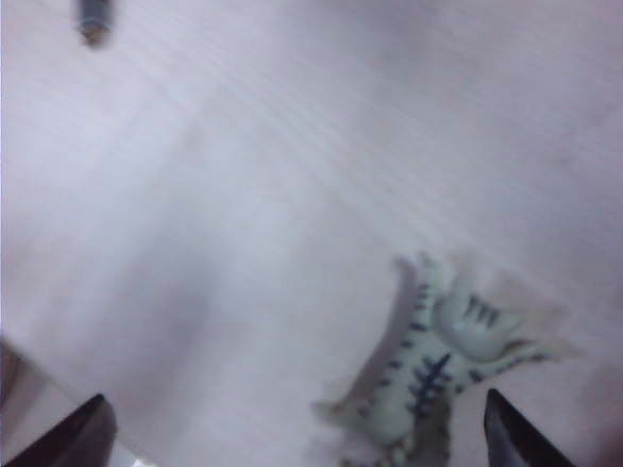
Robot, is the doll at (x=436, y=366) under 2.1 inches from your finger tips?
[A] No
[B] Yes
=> B
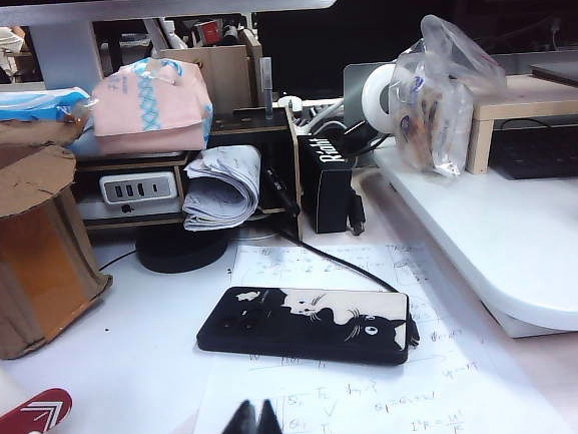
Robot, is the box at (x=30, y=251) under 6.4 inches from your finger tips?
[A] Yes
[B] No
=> B
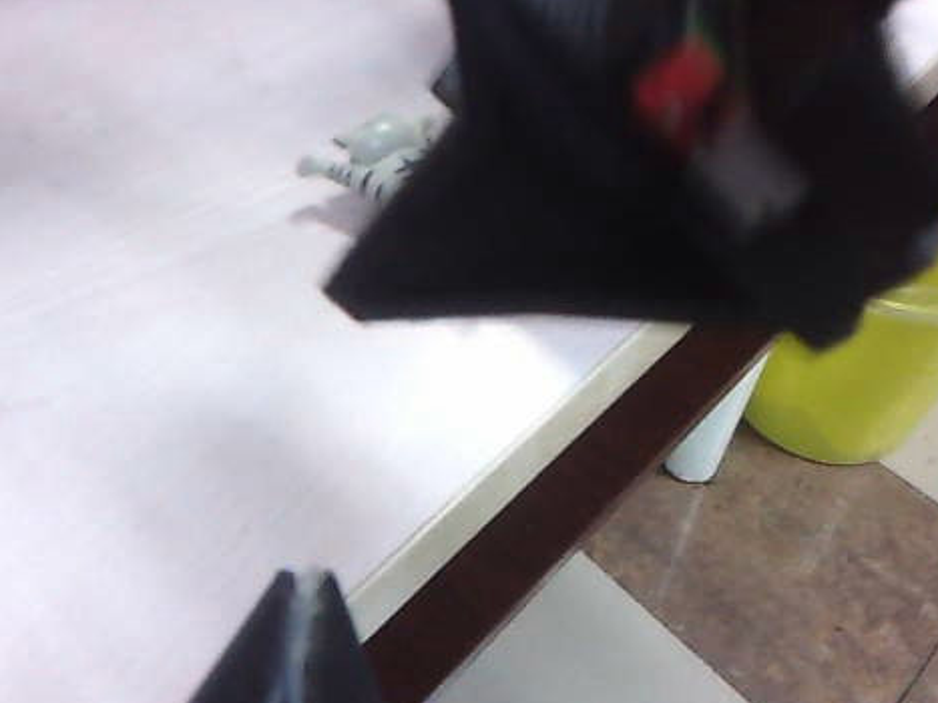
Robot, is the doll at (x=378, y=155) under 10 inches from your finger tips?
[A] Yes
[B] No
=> A
